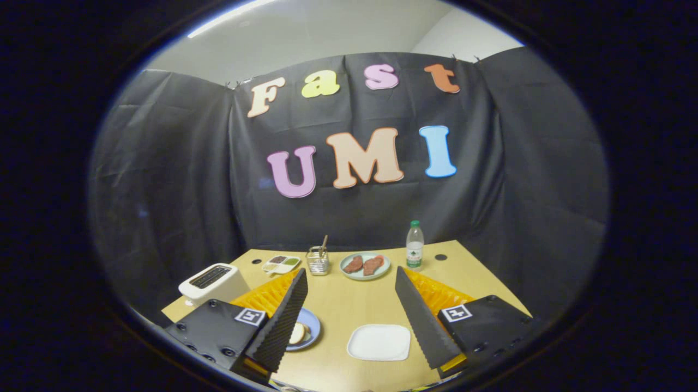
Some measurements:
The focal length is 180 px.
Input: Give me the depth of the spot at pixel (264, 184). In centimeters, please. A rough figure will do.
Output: 101 centimeters
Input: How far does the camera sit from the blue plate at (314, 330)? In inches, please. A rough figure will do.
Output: 13 inches
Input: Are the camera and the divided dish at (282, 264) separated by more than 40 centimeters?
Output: yep
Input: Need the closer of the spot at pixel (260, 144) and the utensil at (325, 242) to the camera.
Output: the utensil at (325, 242)
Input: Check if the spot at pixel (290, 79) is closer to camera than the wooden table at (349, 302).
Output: nope
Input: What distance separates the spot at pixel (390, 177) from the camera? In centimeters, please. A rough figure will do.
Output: 86 centimeters
